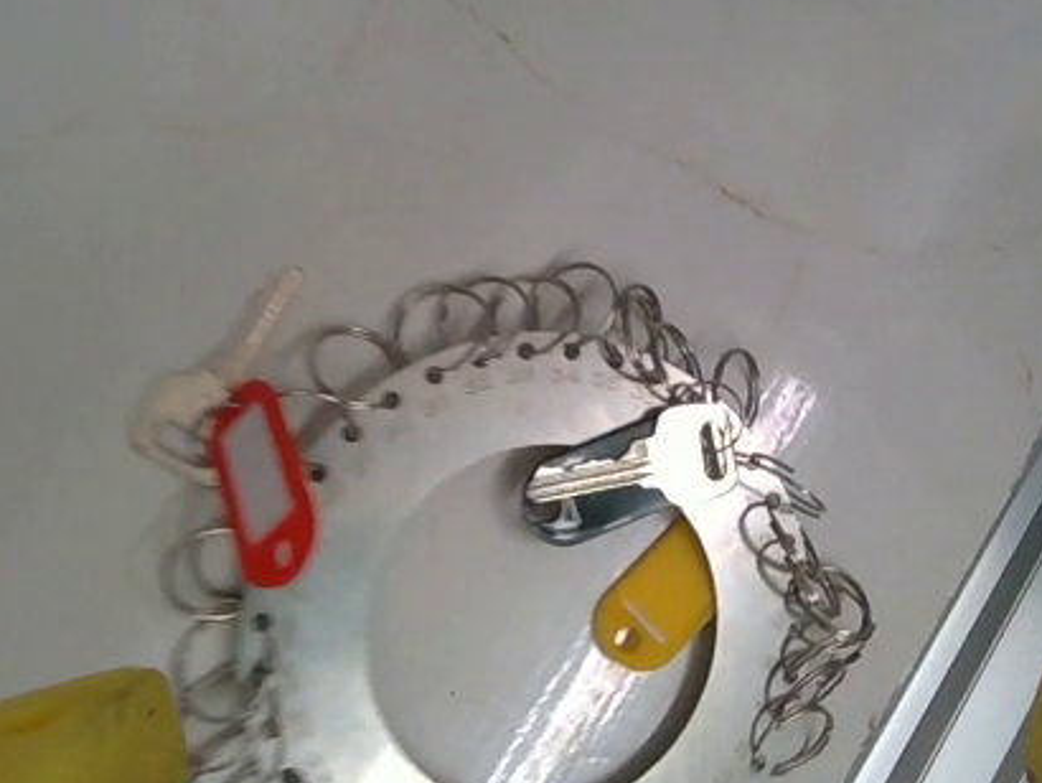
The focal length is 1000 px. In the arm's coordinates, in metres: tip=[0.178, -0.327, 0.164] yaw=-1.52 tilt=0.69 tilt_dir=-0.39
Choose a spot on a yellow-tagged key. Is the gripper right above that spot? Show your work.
Yellow-tagged key: at (656, 606)
Going straight down, the gripper lands at: (390, 594)
Offset right in the image ~ 0.066 m
Offset up in the image ~ -0.004 m
Image right, in the arm's axes = (cos(yaw), sin(yaw)) = (cos(-1.52), sin(-1.52)) = (0.051, -0.999)
Image up, in the arm's axes = (-sin(yaw), cos(yaw)) = (0.999, 0.051)
Move = offset right * image right + offset up * image up = 0.066 * (0.051, -0.999) + (-0.004) * (0.999, 0.051) = (-0.001, -0.066) m
Goal = tip + move = (0.178, -0.327) + (-0.001, -0.066) = (0.177, -0.393) m
Length of the move = sqrt((-0.001)**2 + (-0.066)**2) = 0.066 m
Lined up (within 0.02 m)? 0.066 >= 0.02, so no
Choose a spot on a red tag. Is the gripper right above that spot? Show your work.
Red tag: at (257, 458)
Going straight down, the gripper lands at: (390, 594)
Offset right in the image ~ -0.031 m
Offset up in the image ~ 0.031 m
Image right, in the arm's axes = (cos(yaw), sin(yaw)) = (cos(-1.52), sin(-1.52)) = (0.051, -0.999)
Image up, in the arm's axes = (-sin(yaw), cos(yaw)) = (0.999, 0.051)
Move = offset right * image right + offset up * image up = -0.031 * (0.051, -0.999) + 0.031 * (0.999, 0.051) = (0.029, 0.033) m
Goal = tip + move = (0.178, -0.327) + (0.029, 0.033) = (0.207, -0.294) m
Length of the move = sqrt(0.029**2 + 0.033**2) = 0.044 m
Lined up (within 0.02 m)? 0.044 >= 0.02, so no
